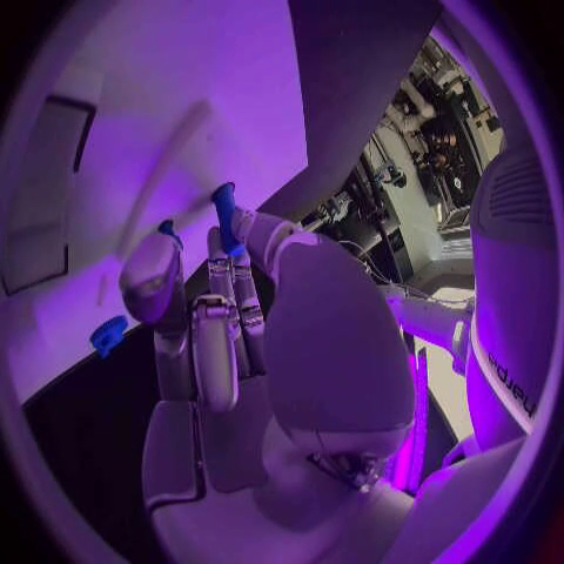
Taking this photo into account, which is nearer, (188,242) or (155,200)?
(155,200)

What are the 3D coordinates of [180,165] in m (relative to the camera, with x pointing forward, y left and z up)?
(0.069, 0.054, 0.052)

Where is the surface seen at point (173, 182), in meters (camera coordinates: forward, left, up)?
(0.074, 0.062, 0.047)

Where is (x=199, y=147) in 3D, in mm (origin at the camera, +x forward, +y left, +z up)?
(70, 44, 61)

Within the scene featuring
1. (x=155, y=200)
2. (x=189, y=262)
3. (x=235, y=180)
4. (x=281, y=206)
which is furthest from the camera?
(x=281, y=206)

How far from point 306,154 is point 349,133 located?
81 mm

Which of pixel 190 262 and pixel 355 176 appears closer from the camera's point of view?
pixel 190 262

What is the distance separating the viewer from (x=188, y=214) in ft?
0.361

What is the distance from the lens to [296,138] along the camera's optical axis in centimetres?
12.3

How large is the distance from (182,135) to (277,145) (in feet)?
0.281

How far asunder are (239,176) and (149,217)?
76 mm

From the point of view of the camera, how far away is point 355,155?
0.275m

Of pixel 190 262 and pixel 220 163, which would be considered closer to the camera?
pixel 220 163

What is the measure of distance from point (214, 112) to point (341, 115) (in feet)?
0.459

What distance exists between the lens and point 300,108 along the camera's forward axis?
0.090 metres

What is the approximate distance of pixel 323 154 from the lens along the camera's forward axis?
19.3 cm

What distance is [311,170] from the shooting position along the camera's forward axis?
0.734 ft

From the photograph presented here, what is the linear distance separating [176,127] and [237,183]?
7.9cm

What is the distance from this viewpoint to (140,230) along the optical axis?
0.081 metres

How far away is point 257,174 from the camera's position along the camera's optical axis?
138 millimetres

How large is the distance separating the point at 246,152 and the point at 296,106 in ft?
0.154

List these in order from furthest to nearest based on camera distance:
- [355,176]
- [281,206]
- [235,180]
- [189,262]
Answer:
[355,176] > [281,206] > [189,262] > [235,180]

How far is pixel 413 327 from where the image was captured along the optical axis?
35.1 cm
